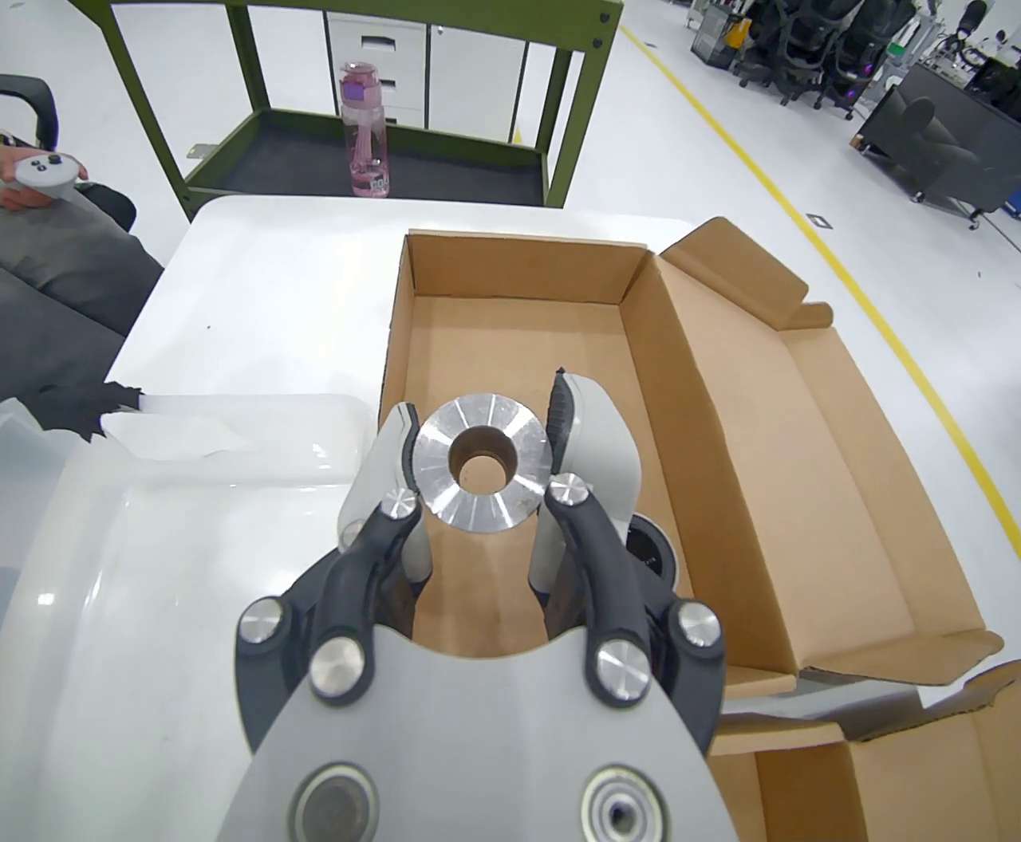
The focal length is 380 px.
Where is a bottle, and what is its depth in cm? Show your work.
Location: (363, 118)
Opposite edges: (344, 132), (385, 127)
Size in pixels = √((385 − 344)² + (132 − 127)²) = 41 px
Actual size ≈ 7.6 cm
Depth = focal length × actual size / size in pixels = 380 × 7.6 / 41 = 70.4 cm
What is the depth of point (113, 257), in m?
0.472
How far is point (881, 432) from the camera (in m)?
0.343
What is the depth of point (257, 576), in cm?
23.7
